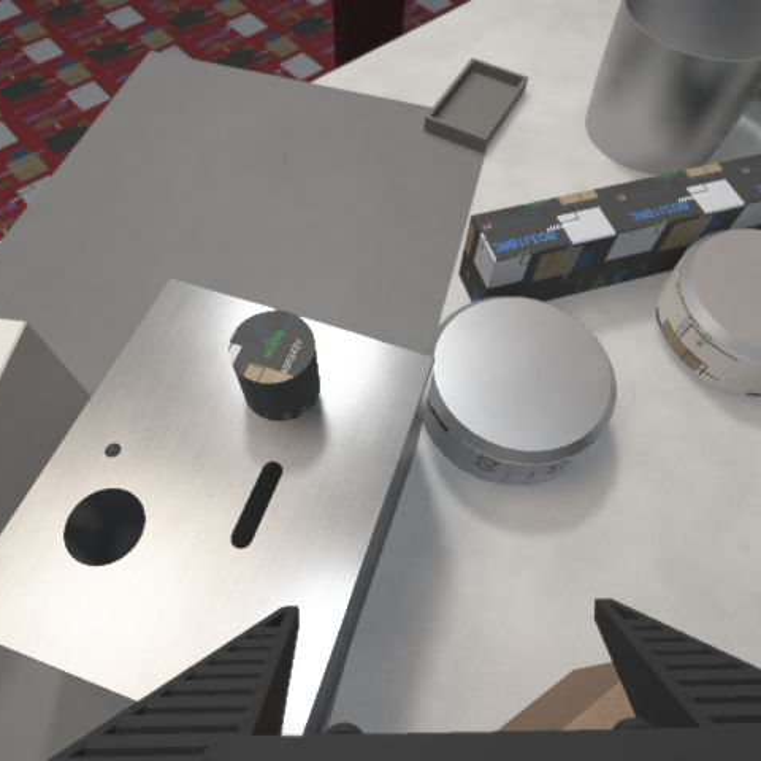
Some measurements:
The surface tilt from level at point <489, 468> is 90°.
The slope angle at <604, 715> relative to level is 0°.
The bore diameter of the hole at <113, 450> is 5 millimeters.
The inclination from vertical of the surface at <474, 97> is 90°.
